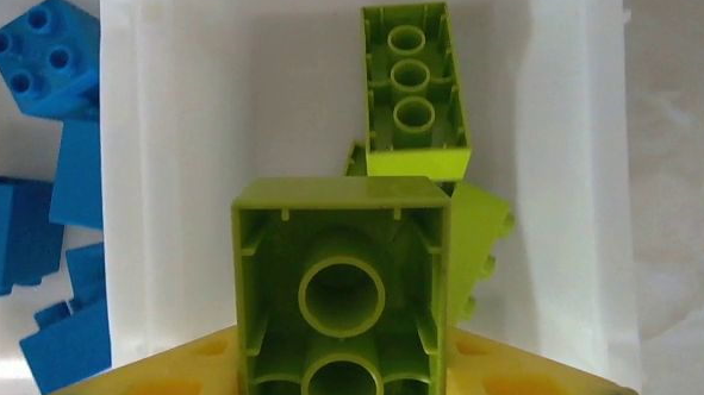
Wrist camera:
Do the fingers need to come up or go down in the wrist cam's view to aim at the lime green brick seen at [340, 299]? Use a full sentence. Going by the hand-eye camera, the hand must shift toward the lime green brick seen at [340, 299] up.
